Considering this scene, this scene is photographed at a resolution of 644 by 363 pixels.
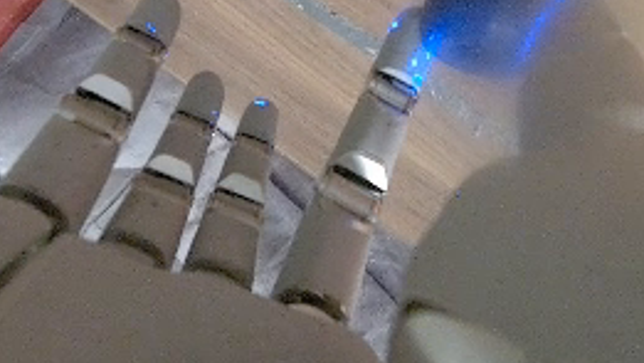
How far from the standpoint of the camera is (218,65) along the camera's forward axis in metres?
0.423

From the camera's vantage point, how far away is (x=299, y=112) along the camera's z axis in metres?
0.410

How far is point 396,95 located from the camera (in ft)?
0.478

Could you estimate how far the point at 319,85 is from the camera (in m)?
0.358

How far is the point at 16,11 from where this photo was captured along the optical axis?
19.57 inches

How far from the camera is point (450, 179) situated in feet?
1.212

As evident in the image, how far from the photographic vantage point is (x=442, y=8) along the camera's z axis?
0.135 m

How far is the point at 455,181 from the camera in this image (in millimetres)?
369

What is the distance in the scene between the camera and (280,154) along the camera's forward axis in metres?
0.521
